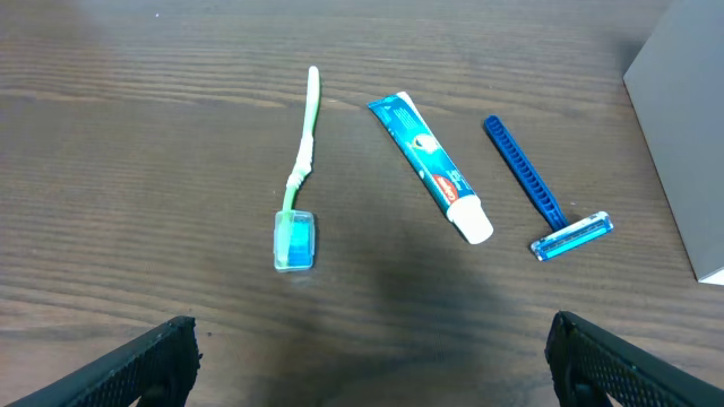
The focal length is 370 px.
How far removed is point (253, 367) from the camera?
0.188 meters

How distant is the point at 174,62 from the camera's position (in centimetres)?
33.9

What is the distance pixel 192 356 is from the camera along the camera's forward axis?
0.094m

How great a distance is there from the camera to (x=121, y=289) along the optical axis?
0.699 ft

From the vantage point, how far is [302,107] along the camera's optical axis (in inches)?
11.77

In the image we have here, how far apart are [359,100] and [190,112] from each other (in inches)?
5.45

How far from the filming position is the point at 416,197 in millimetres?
246

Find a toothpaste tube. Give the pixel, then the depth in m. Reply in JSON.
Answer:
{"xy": [430, 164], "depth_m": 0.237}

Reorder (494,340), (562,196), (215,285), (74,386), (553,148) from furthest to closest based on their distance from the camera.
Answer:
(553,148) > (562,196) > (215,285) > (494,340) > (74,386)

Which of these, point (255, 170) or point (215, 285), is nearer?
point (215, 285)

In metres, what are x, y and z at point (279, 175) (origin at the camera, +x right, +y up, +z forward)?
(-0.059, 0.020, 0.259)

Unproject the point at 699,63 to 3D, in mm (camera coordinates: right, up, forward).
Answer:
(200, 84, 217)

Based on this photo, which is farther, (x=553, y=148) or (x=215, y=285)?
(x=553, y=148)

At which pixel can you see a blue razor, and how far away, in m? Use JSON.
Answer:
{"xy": [537, 185], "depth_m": 0.239}

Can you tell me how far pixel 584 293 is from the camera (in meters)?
0.206

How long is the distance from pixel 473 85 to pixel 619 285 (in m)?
0.187

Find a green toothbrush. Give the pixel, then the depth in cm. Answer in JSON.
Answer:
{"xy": [301, 170], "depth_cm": 25.8}

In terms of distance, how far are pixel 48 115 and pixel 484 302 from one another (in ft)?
1.204

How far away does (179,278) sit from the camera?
216 millimetres

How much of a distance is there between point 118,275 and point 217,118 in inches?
5.45
